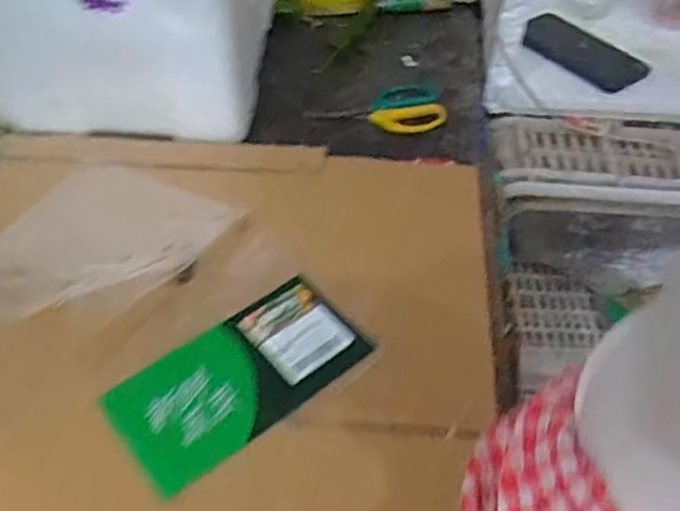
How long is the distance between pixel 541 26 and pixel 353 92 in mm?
212

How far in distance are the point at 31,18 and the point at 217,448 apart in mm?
382

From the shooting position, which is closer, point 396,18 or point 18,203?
point 18,203

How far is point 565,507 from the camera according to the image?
0.679 feet

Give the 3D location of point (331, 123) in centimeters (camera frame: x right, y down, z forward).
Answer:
(-0.8, -13.0, 66.2)

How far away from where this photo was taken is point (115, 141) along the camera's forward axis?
2.083 feet

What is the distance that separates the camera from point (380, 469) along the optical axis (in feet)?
1.451

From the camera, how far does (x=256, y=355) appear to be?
0.503m

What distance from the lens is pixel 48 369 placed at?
0.474 m

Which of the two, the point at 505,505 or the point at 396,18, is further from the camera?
the point at 396,18

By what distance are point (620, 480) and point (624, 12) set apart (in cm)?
70.4

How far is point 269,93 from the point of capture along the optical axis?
0.718m

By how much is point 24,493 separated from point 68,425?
49mm

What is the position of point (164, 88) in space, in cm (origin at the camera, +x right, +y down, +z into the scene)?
(-16.2, -15.4, 61.5)

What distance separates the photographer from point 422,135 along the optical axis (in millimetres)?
669

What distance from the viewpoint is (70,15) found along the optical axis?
54.3cm

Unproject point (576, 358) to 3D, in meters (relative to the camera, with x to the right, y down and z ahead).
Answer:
(0.339, 0.147, 0.956)

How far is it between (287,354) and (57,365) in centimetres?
16.4

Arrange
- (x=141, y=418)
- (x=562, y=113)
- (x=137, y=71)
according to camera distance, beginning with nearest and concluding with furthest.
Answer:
(x=141, y=418), (x=137, y=71), (x=562, y=113)

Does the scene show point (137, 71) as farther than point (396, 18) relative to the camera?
No

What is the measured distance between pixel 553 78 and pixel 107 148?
18.05 inches

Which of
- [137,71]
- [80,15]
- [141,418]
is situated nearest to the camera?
[141,418]

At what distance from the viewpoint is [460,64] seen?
0.715 meters
